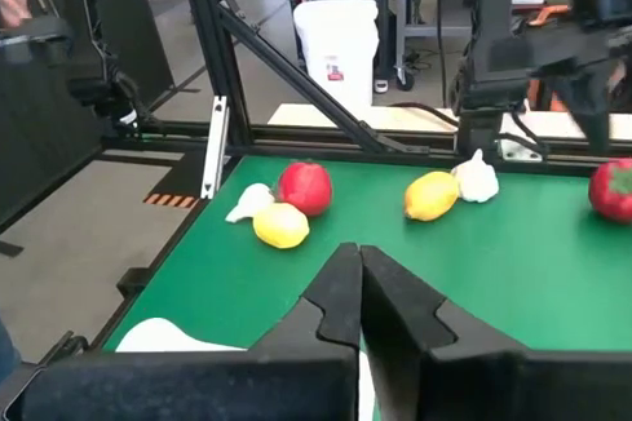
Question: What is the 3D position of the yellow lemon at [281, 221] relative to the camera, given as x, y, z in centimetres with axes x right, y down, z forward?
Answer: (-4.6, 3.6, 48.0)

